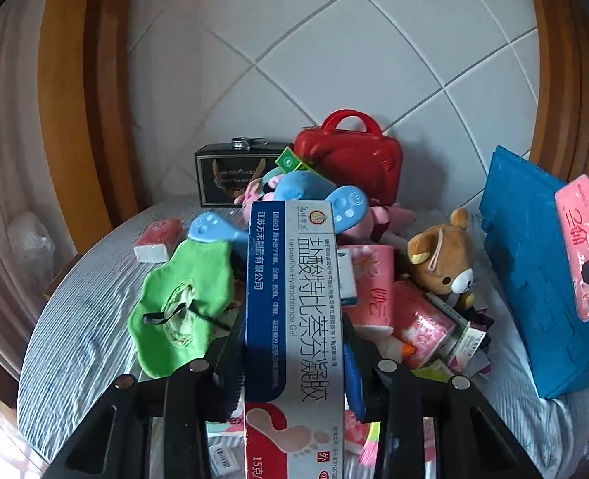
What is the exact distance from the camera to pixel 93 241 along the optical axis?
772mm

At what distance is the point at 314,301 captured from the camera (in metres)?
0.100

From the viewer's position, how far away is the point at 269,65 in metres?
0.614

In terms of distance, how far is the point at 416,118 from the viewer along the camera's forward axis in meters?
0.671

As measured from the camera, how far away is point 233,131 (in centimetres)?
72.7

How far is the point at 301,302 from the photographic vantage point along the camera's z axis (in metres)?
0.099

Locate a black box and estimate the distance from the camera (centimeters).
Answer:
(229, 176), 68.7 centimeters

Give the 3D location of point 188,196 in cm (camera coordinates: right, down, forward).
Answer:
(-36.7, -15.3, 82.5)

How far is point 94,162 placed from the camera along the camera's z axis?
627mm

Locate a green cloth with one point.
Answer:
(179, 304)

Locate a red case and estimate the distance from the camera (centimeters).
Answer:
(353,156), 59.9 centimeters

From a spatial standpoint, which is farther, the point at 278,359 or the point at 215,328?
the point at 215,328

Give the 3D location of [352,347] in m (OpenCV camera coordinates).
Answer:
(0.022, 0.040, 0.087)

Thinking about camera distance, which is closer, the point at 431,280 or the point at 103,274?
the point at 431,280

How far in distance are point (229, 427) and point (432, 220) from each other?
77.2 cm

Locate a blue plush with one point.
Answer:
[304,189]

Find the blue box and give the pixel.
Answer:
[539, 271]

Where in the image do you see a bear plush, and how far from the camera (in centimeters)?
(444,259), 31.6 centimeters

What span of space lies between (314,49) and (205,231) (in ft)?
2.012

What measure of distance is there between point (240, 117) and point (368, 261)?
2.010 ft

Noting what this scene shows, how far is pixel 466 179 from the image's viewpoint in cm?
75.3

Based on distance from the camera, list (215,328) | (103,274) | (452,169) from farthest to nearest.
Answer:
(452,169) → (103,274) → (215,328)

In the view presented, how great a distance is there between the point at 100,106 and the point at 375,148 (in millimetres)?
847
